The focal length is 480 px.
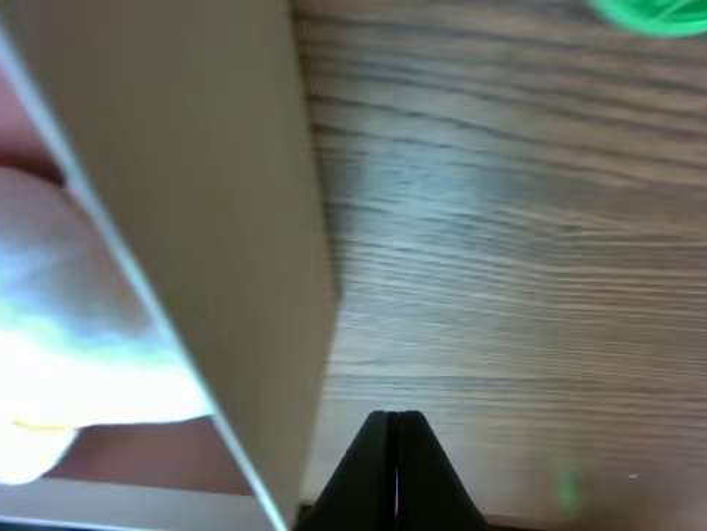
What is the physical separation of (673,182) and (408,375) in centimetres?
14.2

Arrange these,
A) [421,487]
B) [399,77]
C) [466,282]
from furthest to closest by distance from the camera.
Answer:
[466,282]
[399,77]
[421,487]

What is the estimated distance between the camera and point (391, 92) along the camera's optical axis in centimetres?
13.8

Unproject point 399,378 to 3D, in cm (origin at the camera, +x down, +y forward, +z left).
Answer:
(5.6, 23.6, -2.3)

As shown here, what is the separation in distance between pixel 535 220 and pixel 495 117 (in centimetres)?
4.1

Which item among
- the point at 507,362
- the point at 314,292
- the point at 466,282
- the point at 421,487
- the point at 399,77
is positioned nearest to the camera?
the point at 421,487

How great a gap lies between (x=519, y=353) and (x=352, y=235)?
3.78 inches

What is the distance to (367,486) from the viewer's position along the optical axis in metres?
0.064

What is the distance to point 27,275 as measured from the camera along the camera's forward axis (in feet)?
0.466

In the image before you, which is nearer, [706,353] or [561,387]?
[706,353]

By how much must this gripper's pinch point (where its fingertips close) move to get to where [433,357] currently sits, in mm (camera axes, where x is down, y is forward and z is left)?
(8, 126, -31)

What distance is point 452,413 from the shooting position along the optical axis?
253 millimetres

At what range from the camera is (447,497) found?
0.060 metres

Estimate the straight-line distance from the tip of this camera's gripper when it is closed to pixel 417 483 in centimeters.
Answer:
3.1

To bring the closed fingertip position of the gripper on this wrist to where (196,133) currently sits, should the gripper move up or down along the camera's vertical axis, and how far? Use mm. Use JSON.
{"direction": "up", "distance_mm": 58}

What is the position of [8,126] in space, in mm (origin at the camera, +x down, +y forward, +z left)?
(-44, 159, 109)

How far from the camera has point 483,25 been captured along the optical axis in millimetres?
121

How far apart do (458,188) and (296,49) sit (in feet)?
0.213

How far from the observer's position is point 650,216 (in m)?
0.151

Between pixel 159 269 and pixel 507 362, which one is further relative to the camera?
pixel 507 362

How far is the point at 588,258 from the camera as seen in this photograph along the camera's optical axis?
6.59 inches

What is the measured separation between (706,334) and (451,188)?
12.7 cm

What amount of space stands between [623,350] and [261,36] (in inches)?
7.32

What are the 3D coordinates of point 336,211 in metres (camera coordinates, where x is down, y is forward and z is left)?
(-0.019, 0.171, 0.006)

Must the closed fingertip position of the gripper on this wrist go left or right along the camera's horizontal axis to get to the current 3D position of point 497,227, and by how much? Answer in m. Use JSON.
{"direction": "right", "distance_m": 0.044}

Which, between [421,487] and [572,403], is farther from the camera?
[572,403]

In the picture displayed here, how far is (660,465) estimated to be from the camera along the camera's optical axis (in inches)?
10.31
